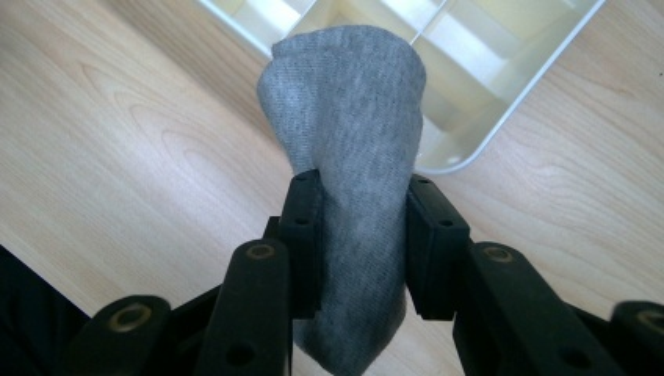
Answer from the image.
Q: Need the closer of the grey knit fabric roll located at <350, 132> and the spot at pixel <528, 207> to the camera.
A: the grey knit fabric roll located at <350, 132>
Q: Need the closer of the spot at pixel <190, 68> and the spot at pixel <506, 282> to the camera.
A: the spot at pixel <506, 282>
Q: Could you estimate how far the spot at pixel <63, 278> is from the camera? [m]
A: 0.245 m
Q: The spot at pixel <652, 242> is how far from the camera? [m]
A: 0.235 m
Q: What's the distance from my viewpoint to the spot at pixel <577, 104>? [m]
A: 0.234 m
